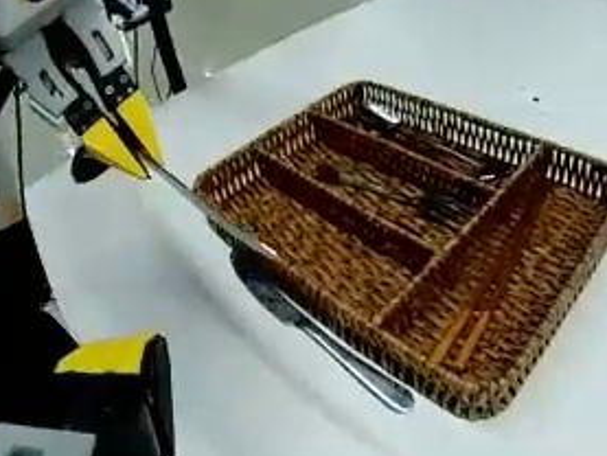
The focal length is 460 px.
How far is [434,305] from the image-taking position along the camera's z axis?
351 mm

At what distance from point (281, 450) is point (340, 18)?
813 mm

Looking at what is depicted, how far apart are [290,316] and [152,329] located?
0.135 m

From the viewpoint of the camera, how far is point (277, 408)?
0.333m

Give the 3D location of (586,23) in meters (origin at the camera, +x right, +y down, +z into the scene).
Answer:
(0.504, -0.366, 0.663)

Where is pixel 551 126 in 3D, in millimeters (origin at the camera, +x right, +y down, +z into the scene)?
(290, -116, 480)

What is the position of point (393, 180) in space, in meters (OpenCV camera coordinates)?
(0.092, -0.048, 0.469)

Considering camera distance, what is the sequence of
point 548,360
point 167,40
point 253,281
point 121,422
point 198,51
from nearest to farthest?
point 121,422, point 548,360, point 253,281, point 167,40, point 198,51

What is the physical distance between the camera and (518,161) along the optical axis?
0.427 m

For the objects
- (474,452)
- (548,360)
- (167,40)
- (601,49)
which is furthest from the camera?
(167,40)

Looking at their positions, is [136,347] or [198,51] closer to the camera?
[136,347]

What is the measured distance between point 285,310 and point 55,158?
255.6cm

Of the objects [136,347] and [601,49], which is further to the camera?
[601,49]

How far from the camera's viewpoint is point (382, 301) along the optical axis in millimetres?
370

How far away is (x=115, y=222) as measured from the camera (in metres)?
0.538

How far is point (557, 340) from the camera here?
1.002ft

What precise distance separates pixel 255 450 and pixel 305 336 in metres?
0.105

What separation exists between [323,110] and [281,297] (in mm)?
240

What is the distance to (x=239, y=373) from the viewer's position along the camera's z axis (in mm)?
362

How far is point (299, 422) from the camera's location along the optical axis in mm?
322

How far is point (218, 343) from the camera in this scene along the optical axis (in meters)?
0.387

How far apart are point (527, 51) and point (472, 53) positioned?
90mm

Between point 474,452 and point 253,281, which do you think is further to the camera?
point 253,281
